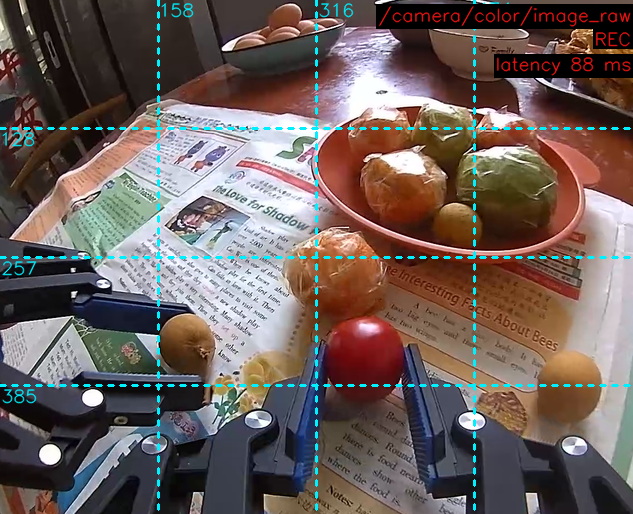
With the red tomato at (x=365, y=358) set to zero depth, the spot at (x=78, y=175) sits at 25.1 cm.
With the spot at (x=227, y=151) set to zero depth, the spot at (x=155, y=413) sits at -17.6 cm.
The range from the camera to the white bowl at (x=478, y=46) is 26.4 cm.
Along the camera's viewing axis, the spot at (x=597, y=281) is 12.8 cm out.
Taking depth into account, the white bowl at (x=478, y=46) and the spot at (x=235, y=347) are 33.1 cm apart.
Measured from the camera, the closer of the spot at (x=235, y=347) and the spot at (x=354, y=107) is the spot at (x=235, y=347).
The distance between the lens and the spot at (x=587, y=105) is 24.0 cm.
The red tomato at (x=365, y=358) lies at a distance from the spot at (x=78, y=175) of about 43.2 cm.
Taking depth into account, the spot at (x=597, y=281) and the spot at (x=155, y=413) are 20.2 cm apart.
